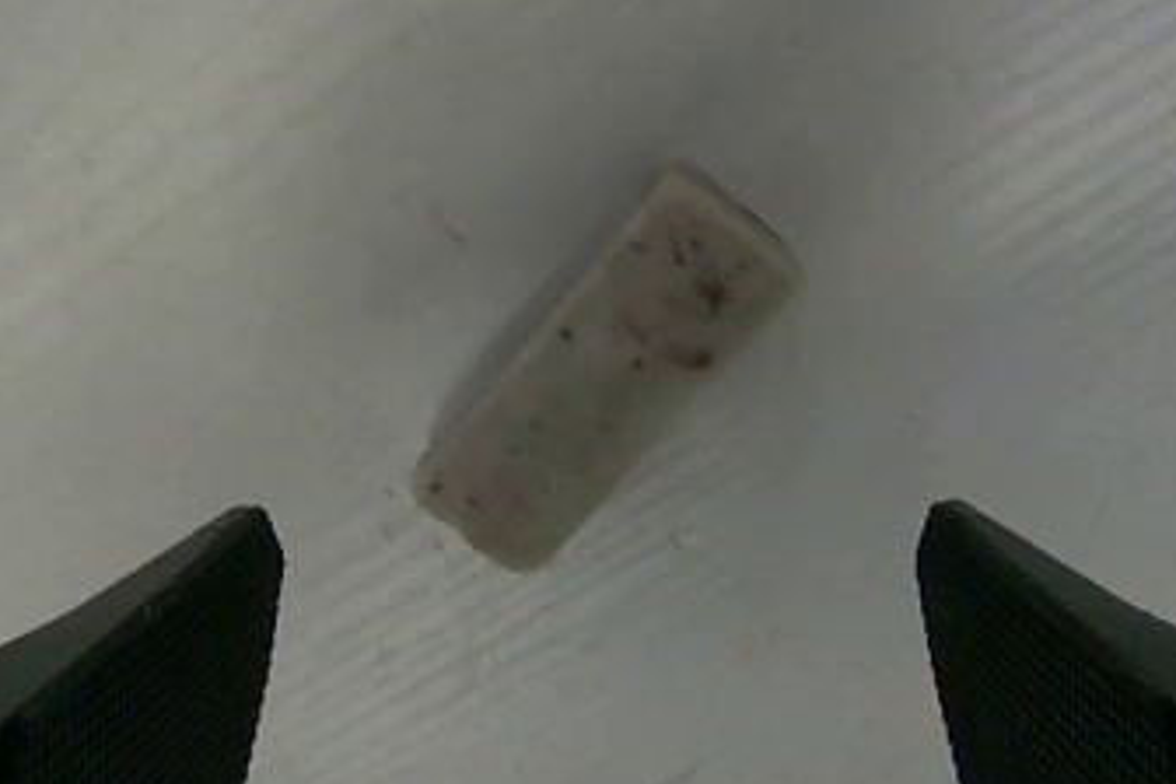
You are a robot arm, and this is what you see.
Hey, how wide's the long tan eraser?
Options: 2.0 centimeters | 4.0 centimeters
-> 2.0 centimeters
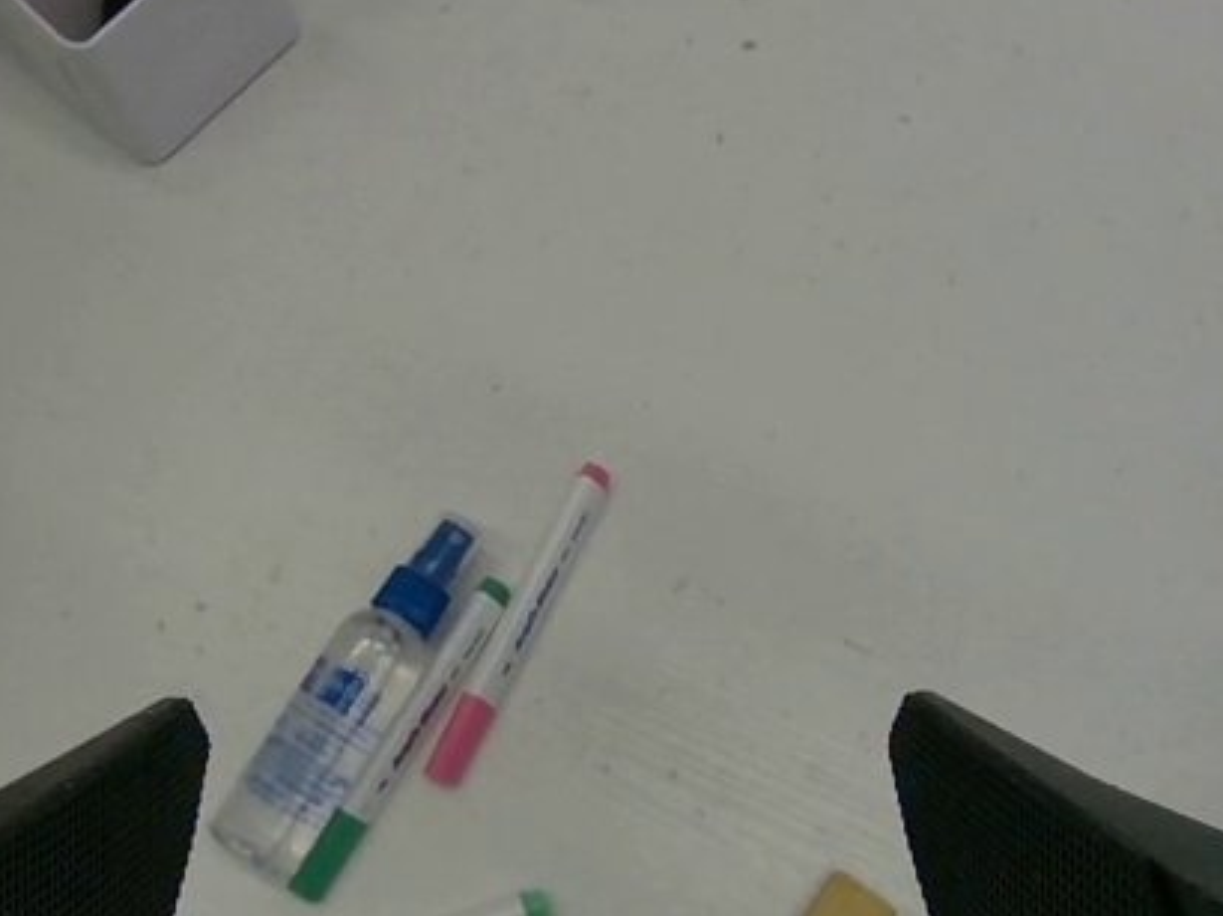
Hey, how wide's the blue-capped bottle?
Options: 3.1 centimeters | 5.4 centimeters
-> 3.1 centimeters
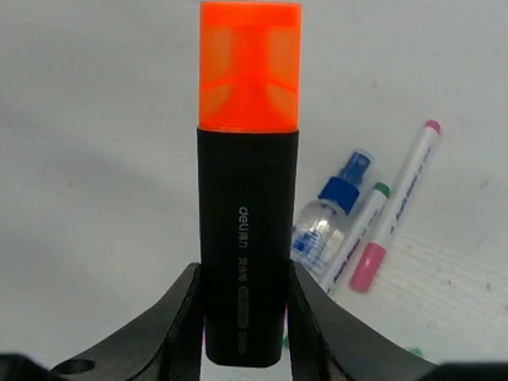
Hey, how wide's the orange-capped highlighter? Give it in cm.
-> 2.5 centimeters.
